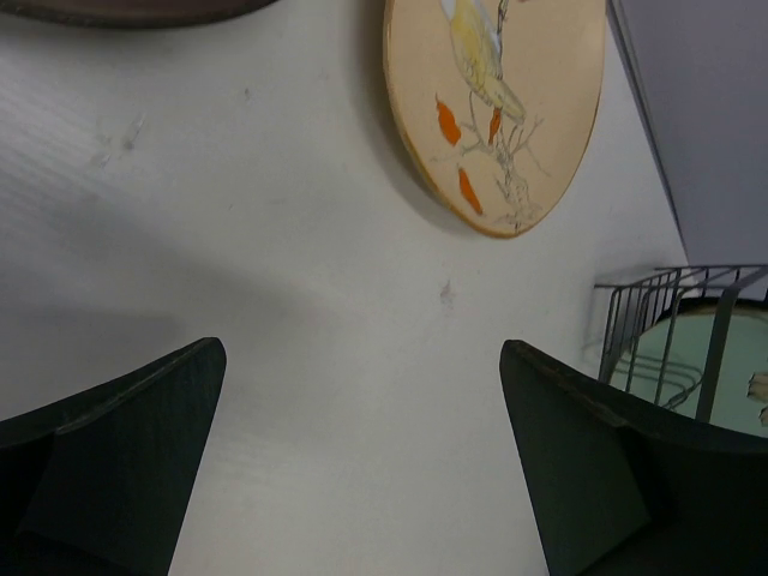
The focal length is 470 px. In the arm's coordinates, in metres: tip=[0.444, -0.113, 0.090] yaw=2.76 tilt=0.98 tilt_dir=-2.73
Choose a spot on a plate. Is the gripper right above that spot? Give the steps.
Plate: at (495, 81)
Where the gripper would land: (248, 308)
Offset right in the image ≈ 0.157 m
Offset up in the image ≈ 0.107 m
Image right, in the arm's axes = (cos(yaw), sin(yaw)) = (cos(2.76), sin(2.76)) = (-0.928, 0.372)
Image up, in the arm's axes = (-sin(yaw), cos(yaw)) = (-0.372, -0.928)
Move = offset right × image right + offset up × image up = 0.157 × (-0.928, 0.372) + 0.107 × (-0.372, -0.928) = (-0.186, -0.041) m
New position = tip + move = (0.444, -0.113) + (-0.186, -0.041) = (0.258, -0.154) m
Distance to move = √((-0.186)² + (-0.041)²) = 0.190 m
Lined up (within 0.02 m)? 0.190 ≥ 0.02, so no
